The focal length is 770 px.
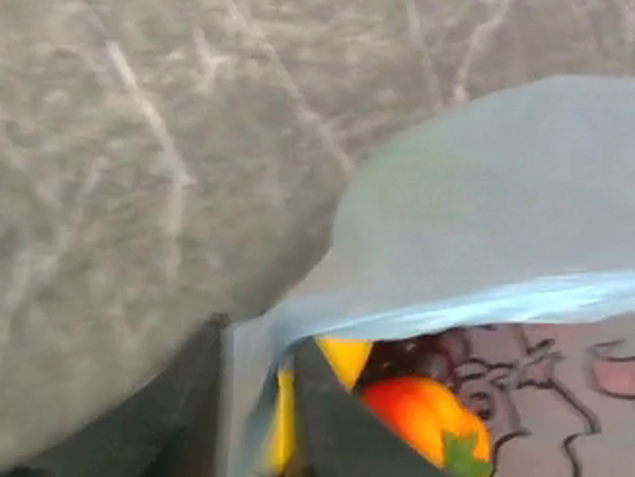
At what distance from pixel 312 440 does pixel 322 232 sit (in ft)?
1.429

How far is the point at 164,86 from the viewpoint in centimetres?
48.7

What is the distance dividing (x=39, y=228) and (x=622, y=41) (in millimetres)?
611

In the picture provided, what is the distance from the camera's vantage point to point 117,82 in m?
0.471

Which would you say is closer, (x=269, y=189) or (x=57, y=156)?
(x=57, y=156)

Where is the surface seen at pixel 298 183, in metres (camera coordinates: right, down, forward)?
(-0.013, -0.037, 0.524)

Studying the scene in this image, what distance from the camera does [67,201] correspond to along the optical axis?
43.5 cm

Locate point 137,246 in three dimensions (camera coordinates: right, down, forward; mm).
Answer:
(-107, 5, 450)

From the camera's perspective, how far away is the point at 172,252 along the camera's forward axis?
0.461 m

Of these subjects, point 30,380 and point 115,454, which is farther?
point 30,380

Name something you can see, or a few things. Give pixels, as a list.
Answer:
- green calyx (464, 458)

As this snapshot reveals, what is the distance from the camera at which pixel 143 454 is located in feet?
0.271

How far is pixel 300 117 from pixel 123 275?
0.577 feet

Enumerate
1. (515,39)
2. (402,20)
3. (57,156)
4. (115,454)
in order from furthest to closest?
(515,39) → (402,20) → (57,156) → (115,454)

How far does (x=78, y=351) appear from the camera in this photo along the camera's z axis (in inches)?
16.40

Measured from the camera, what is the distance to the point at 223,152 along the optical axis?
1.634 ft

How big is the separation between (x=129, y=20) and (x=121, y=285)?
0.569 feet

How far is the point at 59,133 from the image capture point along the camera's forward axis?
44.2cm
